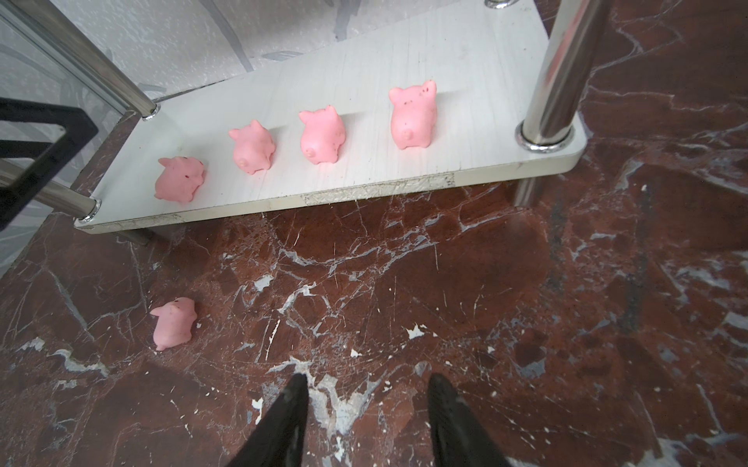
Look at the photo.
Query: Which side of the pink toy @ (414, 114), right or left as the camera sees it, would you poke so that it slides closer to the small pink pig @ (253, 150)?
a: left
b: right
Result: b
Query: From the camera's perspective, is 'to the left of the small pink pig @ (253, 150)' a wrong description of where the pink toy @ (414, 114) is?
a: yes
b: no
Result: a
